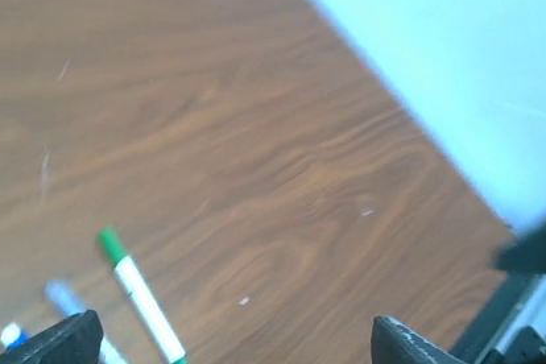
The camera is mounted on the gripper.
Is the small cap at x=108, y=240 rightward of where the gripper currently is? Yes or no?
no
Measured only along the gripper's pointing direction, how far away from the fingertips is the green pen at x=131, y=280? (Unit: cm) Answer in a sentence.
The fingertips would come level with the green pen at x=131, y=280 after a forward move of 16.0 cm.
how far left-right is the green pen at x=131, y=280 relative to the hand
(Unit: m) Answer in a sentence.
Measured sideways from the fingers, the position of the green pen at x=131, y=280 is 0.090 m left.
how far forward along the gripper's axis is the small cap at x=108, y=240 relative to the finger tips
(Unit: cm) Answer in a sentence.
The remaining forward travel before the fingers are even with the small cap at x=108, y=240 is 18.6 cm.
